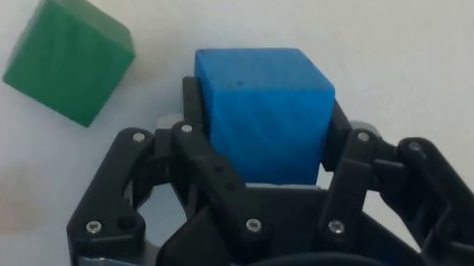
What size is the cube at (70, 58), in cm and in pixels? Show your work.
Actual size ≈ 6.1 cm
Edge pixels: (45, 104), (98, 9)
Size in the image = √((98 - 45)² + (104 - 9)²) = 109 px
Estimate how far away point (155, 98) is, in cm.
35.1
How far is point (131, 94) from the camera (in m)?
0.348
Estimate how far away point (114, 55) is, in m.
0.284
